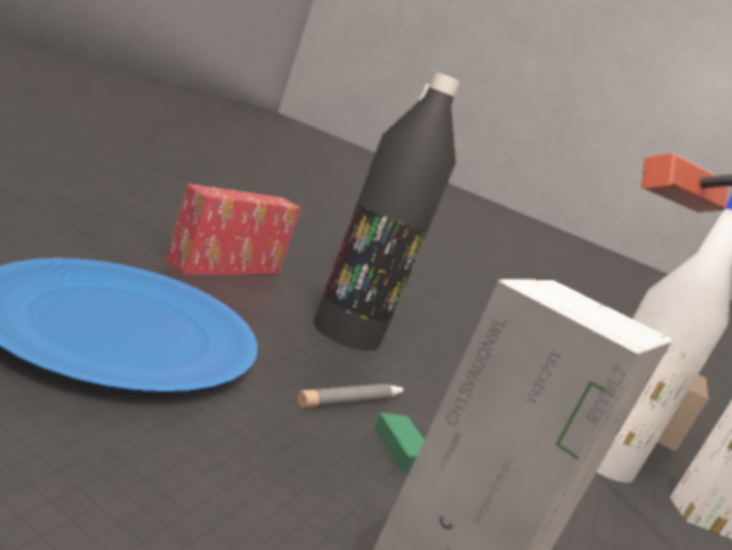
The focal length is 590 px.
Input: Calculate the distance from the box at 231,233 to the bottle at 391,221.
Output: roughly 21.5 cm
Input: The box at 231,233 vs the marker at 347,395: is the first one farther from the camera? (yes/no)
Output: Yes
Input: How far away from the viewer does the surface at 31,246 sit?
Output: 61.0 cm from the camera.
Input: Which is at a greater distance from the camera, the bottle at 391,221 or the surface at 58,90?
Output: The surface at 58,90, it's more distant.
